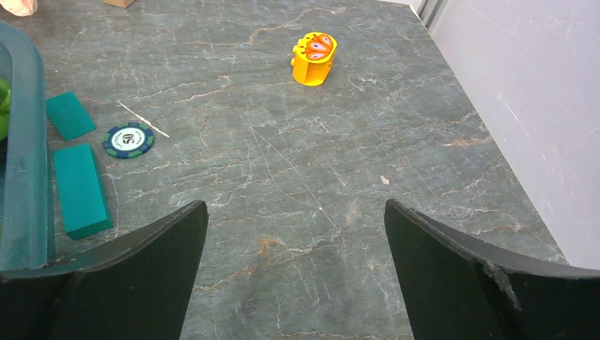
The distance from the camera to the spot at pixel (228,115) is 300 mm.
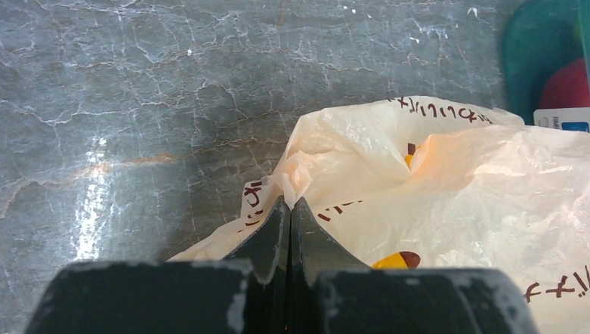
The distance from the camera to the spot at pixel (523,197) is 168 mm.
